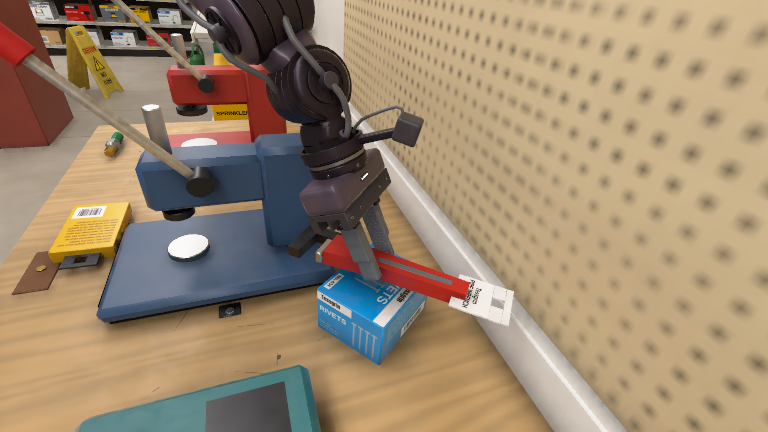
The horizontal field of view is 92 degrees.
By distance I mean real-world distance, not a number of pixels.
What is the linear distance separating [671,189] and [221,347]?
0.486m

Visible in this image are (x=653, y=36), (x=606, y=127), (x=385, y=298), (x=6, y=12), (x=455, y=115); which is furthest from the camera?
(x=6, y=12)

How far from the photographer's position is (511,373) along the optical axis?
459mm

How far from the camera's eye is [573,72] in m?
0.344

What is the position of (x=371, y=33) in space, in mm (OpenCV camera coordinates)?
(-28, -408, 829)

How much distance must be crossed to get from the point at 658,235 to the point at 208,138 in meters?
0.865

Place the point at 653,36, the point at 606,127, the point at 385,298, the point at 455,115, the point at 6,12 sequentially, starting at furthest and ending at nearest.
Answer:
1. the point at 6,12
2. the point at 455,115
3. the point at 385,298
4. the point at 606,127
5. the point at 653,36

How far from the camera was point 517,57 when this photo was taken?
41.0 cm

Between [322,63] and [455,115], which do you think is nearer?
[322,63]

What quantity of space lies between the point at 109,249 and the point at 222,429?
0.389 meters

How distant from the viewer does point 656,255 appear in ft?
0.961

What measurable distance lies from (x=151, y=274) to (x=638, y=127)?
22.85 inches

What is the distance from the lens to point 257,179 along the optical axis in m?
0.496

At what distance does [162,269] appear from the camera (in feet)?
1.692

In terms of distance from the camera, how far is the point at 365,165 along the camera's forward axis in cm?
39.0

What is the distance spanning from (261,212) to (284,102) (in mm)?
341

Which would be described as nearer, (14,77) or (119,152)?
(119,152)

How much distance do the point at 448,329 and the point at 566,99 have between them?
31.9 centimetres

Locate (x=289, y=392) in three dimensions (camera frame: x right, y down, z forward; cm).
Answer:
(-9.0, 16.8, 35.4)

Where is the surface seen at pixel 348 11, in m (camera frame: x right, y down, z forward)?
(-0.093, -0.534, 0.969)

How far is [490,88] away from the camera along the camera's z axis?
460 mm

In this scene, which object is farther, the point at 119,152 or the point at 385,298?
the point at 119,152

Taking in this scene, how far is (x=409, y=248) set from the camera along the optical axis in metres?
0.647
